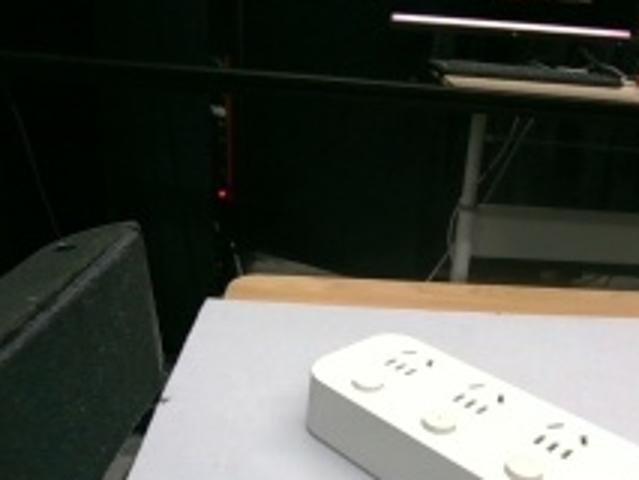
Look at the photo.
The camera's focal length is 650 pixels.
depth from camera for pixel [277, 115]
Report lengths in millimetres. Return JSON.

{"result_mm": 2197}

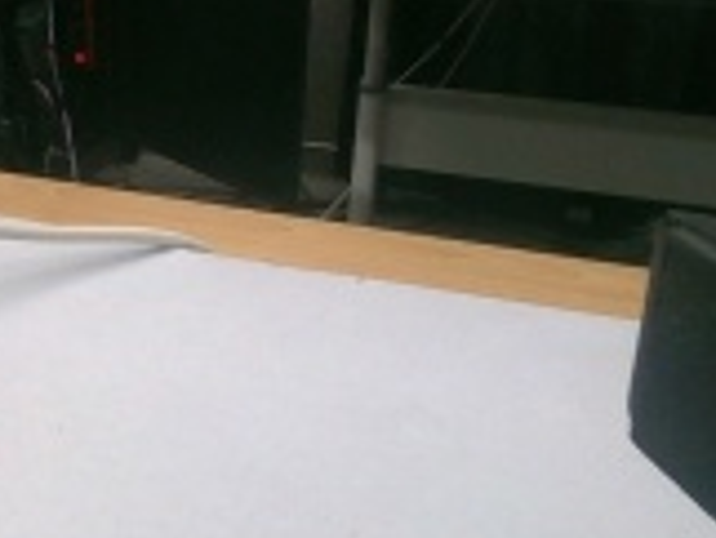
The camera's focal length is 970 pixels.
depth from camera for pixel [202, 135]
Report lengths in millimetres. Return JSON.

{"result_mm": 2302}

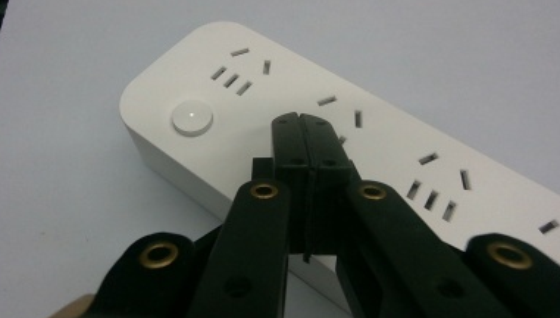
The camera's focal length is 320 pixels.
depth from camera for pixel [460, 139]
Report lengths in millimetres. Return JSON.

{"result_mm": 153}

